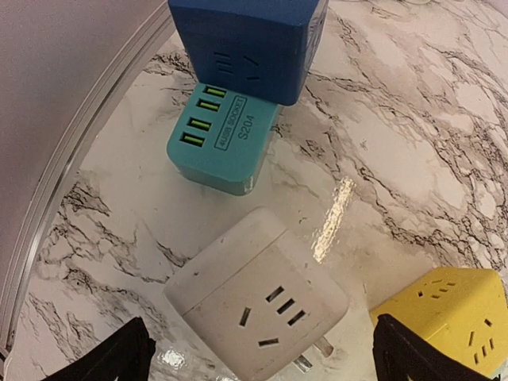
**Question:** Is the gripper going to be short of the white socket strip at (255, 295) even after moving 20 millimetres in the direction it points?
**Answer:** No

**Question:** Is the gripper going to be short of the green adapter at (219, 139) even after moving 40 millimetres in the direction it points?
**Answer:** Yes

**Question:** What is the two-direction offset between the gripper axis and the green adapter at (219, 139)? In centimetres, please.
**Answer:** left 2.2 / up 5.7

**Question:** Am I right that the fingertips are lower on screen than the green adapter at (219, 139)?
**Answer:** Yes

